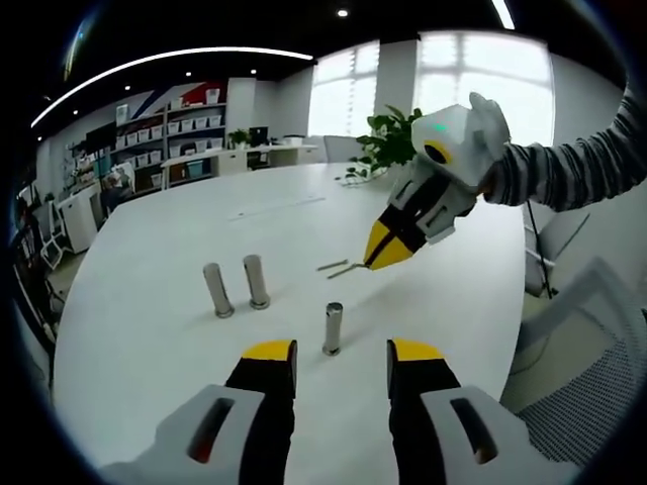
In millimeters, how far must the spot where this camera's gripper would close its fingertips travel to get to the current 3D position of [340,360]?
90

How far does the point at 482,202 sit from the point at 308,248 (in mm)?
987

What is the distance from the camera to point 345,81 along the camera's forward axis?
2.96 metres

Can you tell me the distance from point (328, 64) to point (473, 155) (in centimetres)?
465.7

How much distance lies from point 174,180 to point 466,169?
488.6 centimetres

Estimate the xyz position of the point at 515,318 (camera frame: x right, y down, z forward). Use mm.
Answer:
(275, 109, 231)

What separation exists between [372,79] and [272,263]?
355.4 cm

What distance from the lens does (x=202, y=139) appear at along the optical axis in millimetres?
3626

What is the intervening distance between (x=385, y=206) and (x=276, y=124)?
17.915ft

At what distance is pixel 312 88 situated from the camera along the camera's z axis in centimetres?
355.7

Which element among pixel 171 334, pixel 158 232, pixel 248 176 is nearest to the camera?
pixel 171 334

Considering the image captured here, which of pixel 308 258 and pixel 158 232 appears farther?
pixel 158 232

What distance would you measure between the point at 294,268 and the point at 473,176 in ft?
0.86

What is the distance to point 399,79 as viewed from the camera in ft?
6.95

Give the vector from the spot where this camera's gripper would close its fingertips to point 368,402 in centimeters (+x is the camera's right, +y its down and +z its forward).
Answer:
(2.4, 7.6, 3.4)

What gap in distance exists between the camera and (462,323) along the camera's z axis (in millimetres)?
232

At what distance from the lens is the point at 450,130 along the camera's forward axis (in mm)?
125

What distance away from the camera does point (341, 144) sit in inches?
55.36

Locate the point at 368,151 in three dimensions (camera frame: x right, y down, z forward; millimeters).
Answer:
(133, -408, 830)

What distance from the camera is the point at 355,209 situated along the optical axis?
0.57 metres

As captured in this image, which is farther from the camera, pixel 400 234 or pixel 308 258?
pixel 308 258

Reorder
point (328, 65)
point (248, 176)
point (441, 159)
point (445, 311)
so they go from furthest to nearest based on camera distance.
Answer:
point (328, 65) > point (248, 176) > point (445, 311) > point (441, 159)

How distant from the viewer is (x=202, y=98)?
129.81 inches

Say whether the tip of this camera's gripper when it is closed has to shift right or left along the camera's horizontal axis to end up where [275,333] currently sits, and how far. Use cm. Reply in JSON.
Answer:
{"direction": "left", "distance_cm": 6.9}

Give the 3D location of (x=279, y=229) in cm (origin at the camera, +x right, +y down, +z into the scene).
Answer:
(-11.7, -3.7, 42.7)

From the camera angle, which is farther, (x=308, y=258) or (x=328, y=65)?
(x=328, y=65)

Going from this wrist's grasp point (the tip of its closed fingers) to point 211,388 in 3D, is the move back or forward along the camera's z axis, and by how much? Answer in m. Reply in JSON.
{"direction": "back", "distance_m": 0.063}
